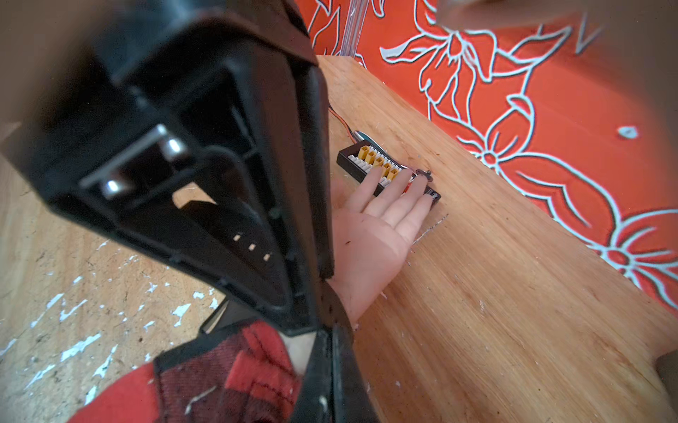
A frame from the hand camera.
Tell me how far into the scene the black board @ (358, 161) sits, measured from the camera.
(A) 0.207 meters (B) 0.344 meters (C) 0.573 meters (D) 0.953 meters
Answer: B
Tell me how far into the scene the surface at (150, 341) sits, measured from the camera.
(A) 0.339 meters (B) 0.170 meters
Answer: B
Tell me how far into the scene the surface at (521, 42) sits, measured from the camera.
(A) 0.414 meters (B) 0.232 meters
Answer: A
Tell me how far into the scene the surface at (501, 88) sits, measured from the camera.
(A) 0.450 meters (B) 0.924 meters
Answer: A
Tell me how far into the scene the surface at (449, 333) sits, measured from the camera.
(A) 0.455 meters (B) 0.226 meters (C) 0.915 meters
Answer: B
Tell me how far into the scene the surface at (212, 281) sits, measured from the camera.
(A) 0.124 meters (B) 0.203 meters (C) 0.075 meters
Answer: C
